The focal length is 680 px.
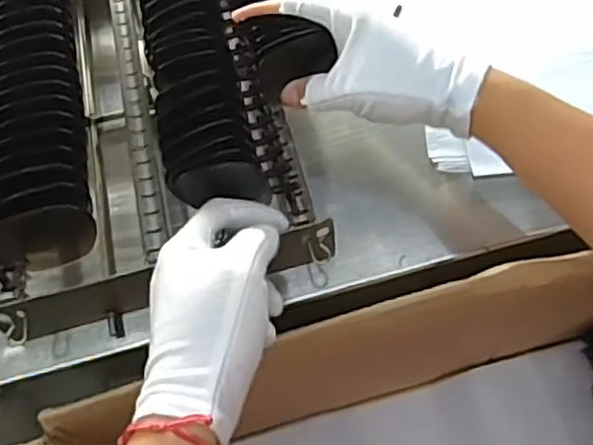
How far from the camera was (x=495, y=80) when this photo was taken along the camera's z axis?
0.36 metres

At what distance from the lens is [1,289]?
0.40 metres

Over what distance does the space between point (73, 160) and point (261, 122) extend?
0.368ft

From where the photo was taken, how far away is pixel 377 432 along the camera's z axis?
53.0 centimetres

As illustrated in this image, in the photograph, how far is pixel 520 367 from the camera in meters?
0.55

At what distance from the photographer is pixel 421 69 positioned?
374 mm

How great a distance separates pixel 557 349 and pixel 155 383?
344 millimetres

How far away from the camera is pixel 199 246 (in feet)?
1.19

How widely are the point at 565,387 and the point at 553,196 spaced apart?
8.99 inches

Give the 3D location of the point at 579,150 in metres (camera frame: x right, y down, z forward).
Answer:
(0.144, -0.038, 0.346)

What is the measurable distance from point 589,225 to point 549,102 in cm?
6.6

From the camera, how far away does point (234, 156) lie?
39.0 cm

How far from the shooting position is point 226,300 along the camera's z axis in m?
0.33

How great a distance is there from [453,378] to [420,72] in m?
0.27

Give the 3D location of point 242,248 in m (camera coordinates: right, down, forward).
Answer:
(-0.027, 0.011, 0.354)

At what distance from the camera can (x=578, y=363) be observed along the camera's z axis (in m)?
0.54

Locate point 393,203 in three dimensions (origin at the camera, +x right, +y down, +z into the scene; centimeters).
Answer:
(8.0, -1.8, 57.1)

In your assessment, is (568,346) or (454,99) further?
(568,346)

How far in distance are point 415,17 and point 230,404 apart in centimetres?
34.7
